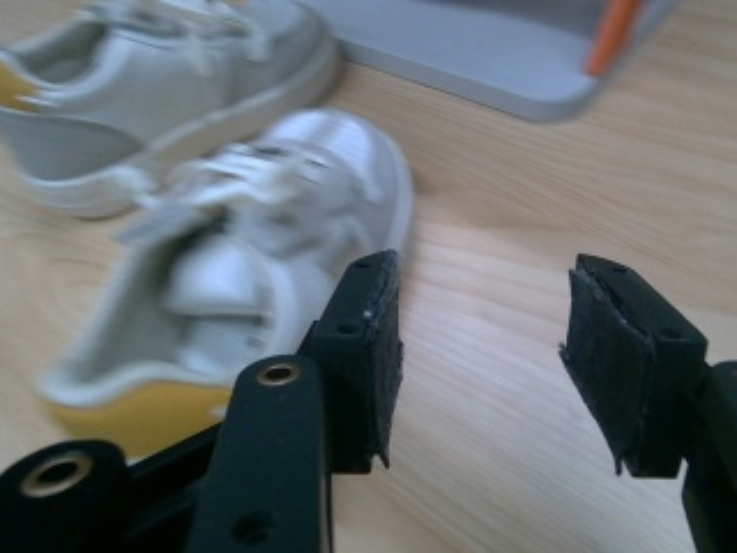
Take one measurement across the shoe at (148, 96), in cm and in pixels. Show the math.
Real size ≈ 14.9 cm
Endpoints: (3, 137), (334, 45)
Apparent size = √((334 − 3)² + (137 − 45)²) = 344 px
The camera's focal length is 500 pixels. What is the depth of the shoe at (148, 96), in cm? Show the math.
Depth = focal length × real size / apparent size = 500 × 14.9 / 344 = 21.7 cm
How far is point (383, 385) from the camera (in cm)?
8.3
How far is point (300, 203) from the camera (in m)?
0.148
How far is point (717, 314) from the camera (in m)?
0.174
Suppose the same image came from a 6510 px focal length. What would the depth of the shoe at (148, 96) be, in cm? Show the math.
Depth = focal length × real size / apparent size = 6510 × 14.9 / 344 = 282.0 cm
